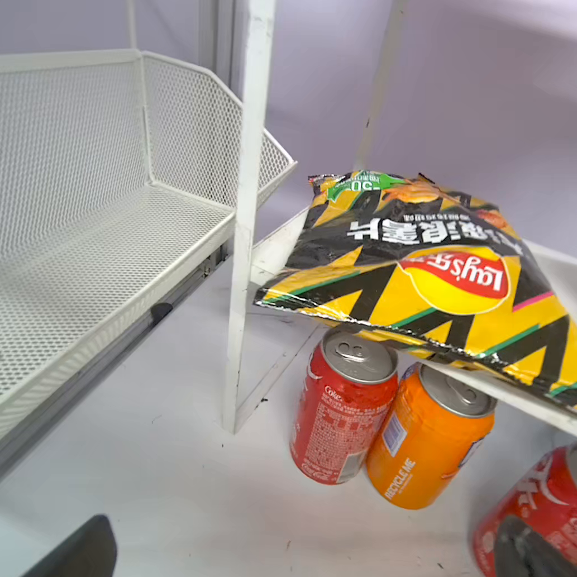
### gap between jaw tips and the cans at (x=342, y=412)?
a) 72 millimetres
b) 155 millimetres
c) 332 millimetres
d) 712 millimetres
b

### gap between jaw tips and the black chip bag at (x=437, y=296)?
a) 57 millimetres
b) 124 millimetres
b

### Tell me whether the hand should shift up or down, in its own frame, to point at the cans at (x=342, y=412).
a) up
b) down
b

